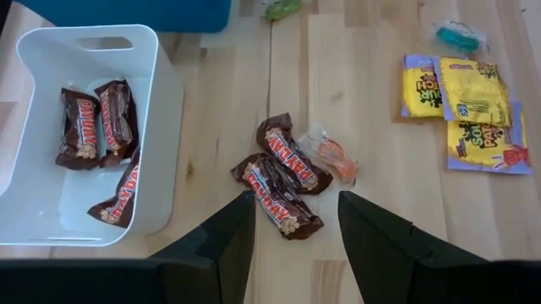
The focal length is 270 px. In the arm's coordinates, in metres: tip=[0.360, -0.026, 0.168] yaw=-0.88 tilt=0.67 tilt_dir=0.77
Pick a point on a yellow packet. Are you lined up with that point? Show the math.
Yellow packet: pixel (474, 89)
Where the gripper would land, going straight down: (294, 225)
Gap right in the image: about 0.187 m
Gap up in the image: about 0.132 m
Image right, in the arm's axes = (cos(yaw), sin(yaw)) = (cos(-0.88), sin(-0.88)) = (0.637, -0.771)
Image up, in the arm's axes = (-sin(yaw), cos(yaw)) = (0.771, 0.637)
Move = gap right * image right + gap up * image up = 0.187 * (0.637, -0.771) + 0.132 * (0.771, 0.637) = (0.221, -0.060) m
Target = tip + move = (0.360, -0.026) + (0.221, -0.060) = (0.581, -0.086) m
Length of the move = sqrt(0.221^2 + (-0.060)^2) = 0.229 m
Lined up (within 0.02 m)? 0.229 >= 0.02, so no
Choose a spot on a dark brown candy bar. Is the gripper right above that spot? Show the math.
Dark brown candy bar: pixel (292, 216)
Where the gripper would land, going straight down: (294, 225)
Gap right in the image: about -0.002 m
Gap up in the image: about 0.008 m
Image right, in the arm's axes = (cos(yaw), sin(yaw)) = (cos(-0.88), sin(-0.88)) = (0.637, -0.771)
Image up, in the arm's axes = (-sin(yaw), cos(yaw)) = (0.771, 0.637)
Move = gap right * image right + gap up * image up = -0.002 * (0.637, -0.771) + 0.008 * (0.771, 0.637) = (0.005, 0.007) m
Target = tip + move = (0.360, -0.026) + (0.005, 0.007) = (0.365, -0.019) m
Length of the move = sqrt(0.005^2 + 0.007^2) = 0.009 m
Lined up (within 0.02 m)? 0.009 < 0.02, so yes
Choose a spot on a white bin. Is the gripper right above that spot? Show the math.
White bin: pixel (51, 193)
Where the gripper would land, going straight down: (294, 225)
Gap right in the image: about -0.250 m
Gap up in the image: about 0.032 m
Image right, in the arm's axes = (cos(yaw), sin(yaw)) = (cos(-0.88), sin(-0.88)) = (0.637, -0.771)
Image up, in the arm's axes = (-sin(yaw), cos(yaw)) = (0.771, 0.637)
Move = gap right * image right + gap up * image up = -0.250 * (0.637, -0.771) + 0.032 * (0.771, 0.637) = (-0.135, 0.213) m
Target = tip + move = (0.360, -0.026) + (-0.135, 0.213) = (0.225, 0.187) m
Length of the move = sqrt((-0.135)^2 + 0.213^2) = 0.252 m
Lined up (within 0.02 m)? 0.252 >= 0.02, so no
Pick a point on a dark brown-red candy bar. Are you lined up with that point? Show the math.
Dark brown-red candy bar: pixel (310, 178)
Where the gripper would land, going straight down: (294, 225)
Gap right in the image: about 0.016 m
Gap up in the image: about 0.043 m
Image right, in the arm's axes = (cos(yaw), sin(yaw)) = (cos(-0.88), sin(-0.88)) = (0.637, -0.771)
Image up, in the arm's axes = (-sin(yaw), cos(yaw)) = (0.771, 0.637)
Move = gap right * image right + gap up * image up = 0.016 * (0.637, -0.771) + 0.043 * (0.771, 0.637) = (0.043, 0.015) m
Target = tip + move = (0.360, -0.026) + (0.043, 0.015) = (0.403, -0.011) m
Length of the move = sqrt(0.043^2 + 0.015^2) = 0.046 m
Lined up (within 0.02 m)? 0.046 >= 0.02, so no
